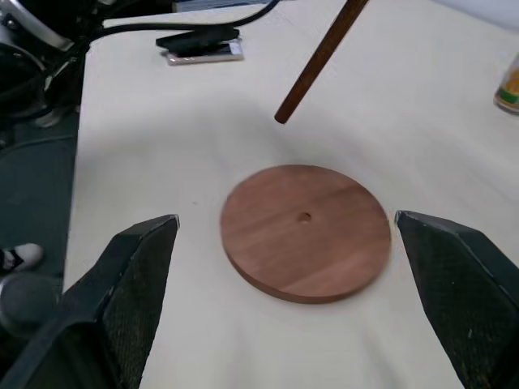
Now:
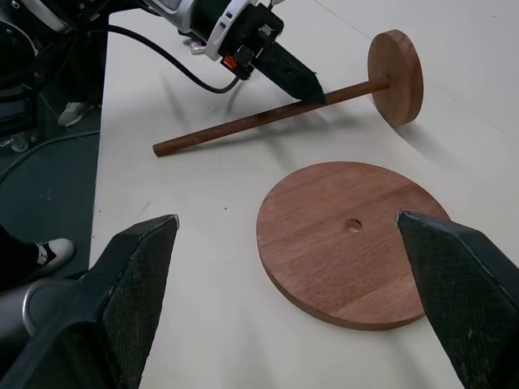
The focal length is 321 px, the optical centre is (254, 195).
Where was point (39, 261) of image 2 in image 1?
[5, 266]
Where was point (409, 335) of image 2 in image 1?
[346, 307]
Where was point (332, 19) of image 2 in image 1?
[299, 37]
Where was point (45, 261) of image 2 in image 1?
[11, 266]
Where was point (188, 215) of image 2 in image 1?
[160, 209]
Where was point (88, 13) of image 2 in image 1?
moved
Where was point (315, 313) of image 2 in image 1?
[268, 290]
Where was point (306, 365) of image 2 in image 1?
[259, 332]
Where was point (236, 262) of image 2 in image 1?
[202, 250]
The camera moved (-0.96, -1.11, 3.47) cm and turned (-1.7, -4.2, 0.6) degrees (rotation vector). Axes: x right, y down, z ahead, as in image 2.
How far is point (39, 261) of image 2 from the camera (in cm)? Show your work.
Match in image 1: (5, 266)
Lens distortion: small
With the camera's turn undone = (5, 266) rotated by (1.7, 4.2, -0.6) degrees = (43, 255)
Disparity in y = 255 - 261 = -6 px, too small to triangulate
Estimated depth: about 107.8 cm
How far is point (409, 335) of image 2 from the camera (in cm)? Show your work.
Match in image 1: (346, 307)
Lens distortion: small
With the camera's turn undone = (346, 307) rotated by (1.7, 4.2, -0.6) degrees = (372, 298)
Disparity in x = 372 - 409 = -37 px
Pixels from centre = 372 - 254 = 118 px
Depth = (focal length * move right - pixels from centre * move ahead) / disparity = (321 * (-0.96) - 118 * 3.47) / (-37) = (-308.16 - 409.46) / (-37) = -717.62 / (-37) = 19.4 cm
